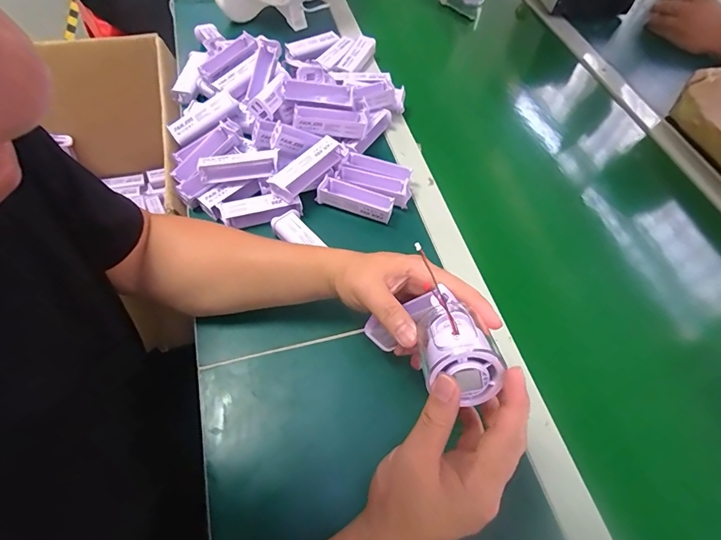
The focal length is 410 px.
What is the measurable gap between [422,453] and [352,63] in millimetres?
636

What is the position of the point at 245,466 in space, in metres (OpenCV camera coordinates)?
(-0.108, 0.184, 0.378)

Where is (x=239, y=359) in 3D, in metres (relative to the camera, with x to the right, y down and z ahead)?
(-0.129, 0.096, 0.434)

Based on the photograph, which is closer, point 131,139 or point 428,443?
point 428,443

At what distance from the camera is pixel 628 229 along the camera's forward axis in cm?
242.9

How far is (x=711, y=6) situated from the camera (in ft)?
2.58

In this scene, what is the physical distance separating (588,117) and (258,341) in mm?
1052

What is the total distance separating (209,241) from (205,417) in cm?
17.7

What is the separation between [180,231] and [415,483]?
330mm

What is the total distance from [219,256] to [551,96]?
2721 mm

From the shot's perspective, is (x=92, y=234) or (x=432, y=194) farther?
(x=432, y=194)

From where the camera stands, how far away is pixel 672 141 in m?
0.67

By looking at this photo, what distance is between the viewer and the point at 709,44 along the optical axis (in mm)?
810

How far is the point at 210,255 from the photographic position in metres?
0.41

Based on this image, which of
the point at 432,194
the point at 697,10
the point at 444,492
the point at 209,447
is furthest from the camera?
the point at 697,10

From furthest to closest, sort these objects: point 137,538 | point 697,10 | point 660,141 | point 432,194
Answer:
point 697,10 → point 660,141 → point 432,194 → point 137,538

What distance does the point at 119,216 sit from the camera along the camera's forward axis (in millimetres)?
394

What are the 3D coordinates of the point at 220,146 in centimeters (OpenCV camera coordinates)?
(-18.9, -16.7, 54.7)

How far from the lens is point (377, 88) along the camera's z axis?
603 mm

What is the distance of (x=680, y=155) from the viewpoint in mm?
655

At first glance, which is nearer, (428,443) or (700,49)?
(428,443)

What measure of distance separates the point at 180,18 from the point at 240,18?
0.469 ft

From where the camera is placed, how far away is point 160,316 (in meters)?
0.58
